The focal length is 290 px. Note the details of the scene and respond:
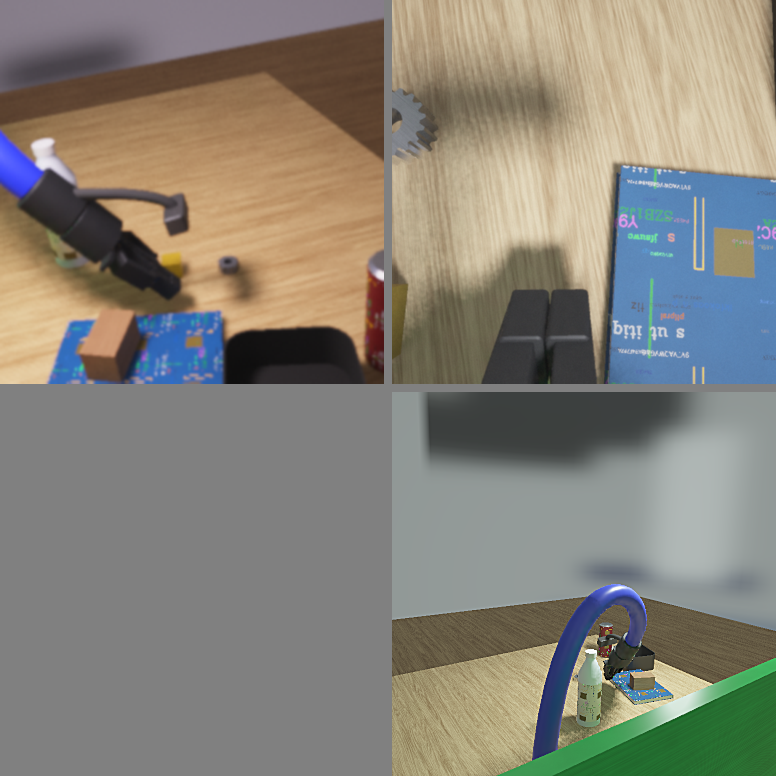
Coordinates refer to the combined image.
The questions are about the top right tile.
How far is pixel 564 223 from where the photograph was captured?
133 millimetres

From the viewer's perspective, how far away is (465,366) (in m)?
0.120

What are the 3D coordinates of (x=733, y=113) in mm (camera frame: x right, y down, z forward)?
(76, -40, 149)

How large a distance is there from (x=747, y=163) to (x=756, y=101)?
3.4 cm

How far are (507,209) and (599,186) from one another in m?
0.043

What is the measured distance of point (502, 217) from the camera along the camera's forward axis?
0.432 ft

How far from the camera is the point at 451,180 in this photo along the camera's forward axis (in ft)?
0.438

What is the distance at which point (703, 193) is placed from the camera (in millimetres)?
126

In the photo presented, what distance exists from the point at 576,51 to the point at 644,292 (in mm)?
119

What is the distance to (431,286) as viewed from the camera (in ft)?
0.409

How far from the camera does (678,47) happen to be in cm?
15.4

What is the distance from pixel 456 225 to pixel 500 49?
0.291ft

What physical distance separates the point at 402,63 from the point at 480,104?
0.042 m

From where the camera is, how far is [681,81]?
0.150 meters

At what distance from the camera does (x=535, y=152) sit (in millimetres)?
138

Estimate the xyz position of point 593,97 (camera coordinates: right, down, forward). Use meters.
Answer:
(0.005, -0.047, 0.145)

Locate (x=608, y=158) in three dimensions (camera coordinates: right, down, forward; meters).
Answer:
(0.012, -0.016, 0.140)
